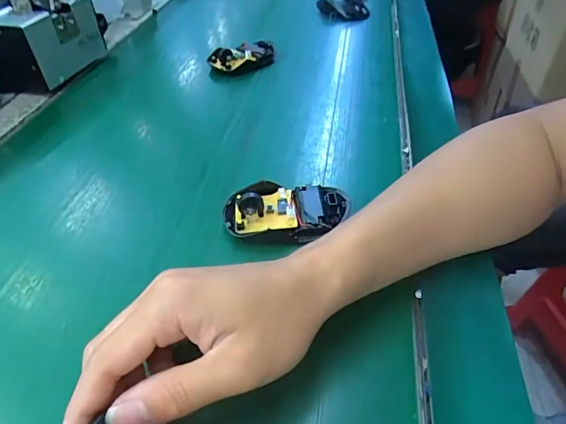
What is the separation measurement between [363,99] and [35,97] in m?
0.384

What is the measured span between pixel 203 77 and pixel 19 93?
0.714 ft

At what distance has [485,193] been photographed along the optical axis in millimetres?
279

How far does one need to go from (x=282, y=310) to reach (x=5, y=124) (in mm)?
423

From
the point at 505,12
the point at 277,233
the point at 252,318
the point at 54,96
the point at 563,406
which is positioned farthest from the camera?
the point at 505,12

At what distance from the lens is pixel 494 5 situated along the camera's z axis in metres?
1.594

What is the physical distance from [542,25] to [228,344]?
1157mm

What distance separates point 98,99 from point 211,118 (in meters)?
0.188

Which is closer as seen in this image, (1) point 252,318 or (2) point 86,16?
(1) point 252,318

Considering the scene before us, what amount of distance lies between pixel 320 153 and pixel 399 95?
16.6 centimetres

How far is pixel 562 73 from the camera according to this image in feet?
3.067

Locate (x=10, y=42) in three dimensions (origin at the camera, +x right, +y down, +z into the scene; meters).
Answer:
(-0.302, -0.188, 0.471)

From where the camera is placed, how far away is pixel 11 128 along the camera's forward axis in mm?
456

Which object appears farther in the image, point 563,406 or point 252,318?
point 563,406

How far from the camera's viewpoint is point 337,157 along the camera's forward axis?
39.8cm

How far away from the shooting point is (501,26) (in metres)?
1.645

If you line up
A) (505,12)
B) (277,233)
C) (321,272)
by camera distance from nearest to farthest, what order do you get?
(321,272)
(277,233)
(505,12)

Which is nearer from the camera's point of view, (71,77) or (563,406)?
(71,77)

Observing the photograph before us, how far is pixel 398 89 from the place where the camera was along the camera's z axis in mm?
507

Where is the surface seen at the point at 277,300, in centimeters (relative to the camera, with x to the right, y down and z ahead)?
(-0.2, 4.2, 20.3)

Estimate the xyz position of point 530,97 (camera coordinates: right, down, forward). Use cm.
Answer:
(64.8, -30.0, 111.4)

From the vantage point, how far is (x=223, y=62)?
0.539m

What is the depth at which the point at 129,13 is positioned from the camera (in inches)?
27.97
